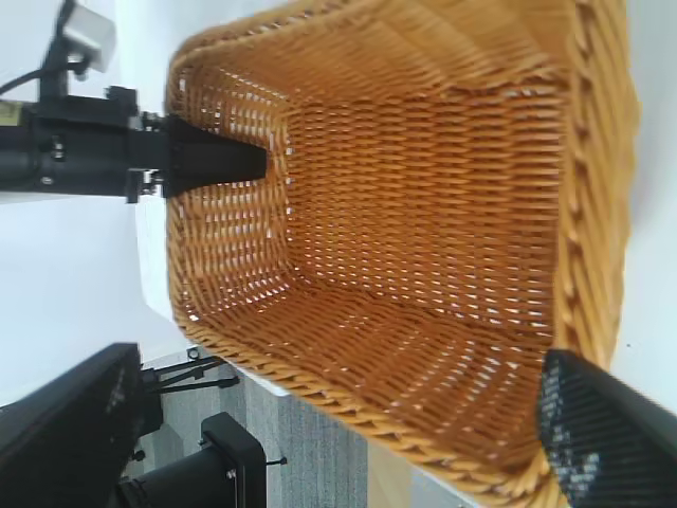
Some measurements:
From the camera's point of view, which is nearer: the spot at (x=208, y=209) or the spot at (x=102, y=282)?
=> The spot at (x=208, y=209)
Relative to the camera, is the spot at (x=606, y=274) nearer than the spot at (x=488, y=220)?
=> Yes
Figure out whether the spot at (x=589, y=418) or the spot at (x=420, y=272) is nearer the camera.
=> The spot at (x=589, y=418)
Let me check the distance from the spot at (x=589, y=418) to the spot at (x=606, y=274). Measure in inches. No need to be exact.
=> 4 inches
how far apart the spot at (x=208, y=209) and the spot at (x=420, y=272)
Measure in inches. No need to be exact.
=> 6 inches
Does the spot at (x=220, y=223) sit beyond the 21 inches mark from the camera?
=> No
